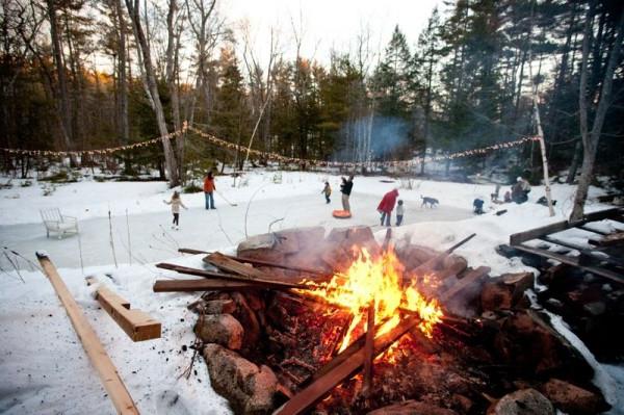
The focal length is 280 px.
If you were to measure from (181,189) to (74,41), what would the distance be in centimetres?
2247

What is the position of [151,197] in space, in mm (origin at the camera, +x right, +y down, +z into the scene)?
(-8961, -580, 15500)

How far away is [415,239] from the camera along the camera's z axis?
21.1 ft

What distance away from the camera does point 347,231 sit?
19.3ft

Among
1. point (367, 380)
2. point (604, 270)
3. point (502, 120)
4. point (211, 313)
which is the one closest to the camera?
point (367, 380)

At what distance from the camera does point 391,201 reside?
11539 mm

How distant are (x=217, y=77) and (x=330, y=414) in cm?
4035

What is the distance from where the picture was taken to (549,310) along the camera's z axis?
469cm

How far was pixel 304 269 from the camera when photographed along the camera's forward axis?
4.69m

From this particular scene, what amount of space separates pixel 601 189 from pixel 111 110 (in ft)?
162

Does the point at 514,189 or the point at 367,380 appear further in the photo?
the point at 514,189

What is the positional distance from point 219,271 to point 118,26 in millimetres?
30002

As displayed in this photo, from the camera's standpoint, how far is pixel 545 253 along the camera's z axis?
17.5ft

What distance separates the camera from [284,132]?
117 feet

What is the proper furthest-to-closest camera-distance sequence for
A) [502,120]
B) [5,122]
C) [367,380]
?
[502,120] > [5,122] > [367,380]

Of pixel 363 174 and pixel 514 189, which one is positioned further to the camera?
pixel 363 174

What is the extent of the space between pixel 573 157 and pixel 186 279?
28.2 meters

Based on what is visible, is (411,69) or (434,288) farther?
(411,69)

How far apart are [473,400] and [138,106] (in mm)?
24269

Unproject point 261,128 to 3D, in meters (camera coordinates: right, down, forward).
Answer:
(-6.63, -10.39, 36.53)

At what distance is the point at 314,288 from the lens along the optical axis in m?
4.11

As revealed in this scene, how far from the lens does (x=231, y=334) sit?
3.25 meters

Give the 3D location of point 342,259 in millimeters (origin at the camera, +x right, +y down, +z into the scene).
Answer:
(586, 993, 5309)
